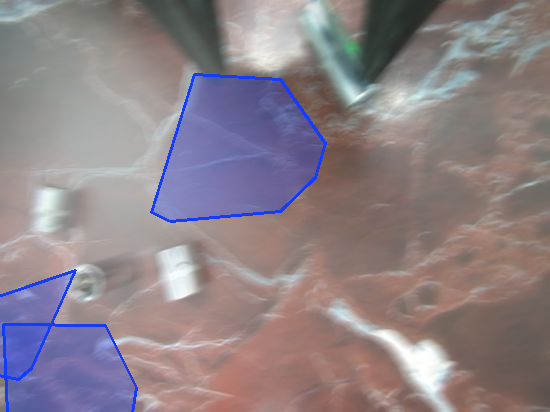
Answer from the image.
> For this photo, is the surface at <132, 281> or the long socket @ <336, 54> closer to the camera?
long socket @ <336, 54>
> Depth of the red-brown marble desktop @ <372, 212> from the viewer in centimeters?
10.1
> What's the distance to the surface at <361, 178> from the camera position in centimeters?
10.0
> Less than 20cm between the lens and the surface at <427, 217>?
yes
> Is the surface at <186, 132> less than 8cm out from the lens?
no
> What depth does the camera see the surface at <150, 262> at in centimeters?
11.1
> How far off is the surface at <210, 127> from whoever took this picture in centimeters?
10.5
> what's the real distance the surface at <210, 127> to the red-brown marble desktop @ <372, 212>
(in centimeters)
8.0
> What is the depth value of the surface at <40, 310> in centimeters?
11.7
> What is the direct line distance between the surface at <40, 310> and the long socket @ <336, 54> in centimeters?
16.8
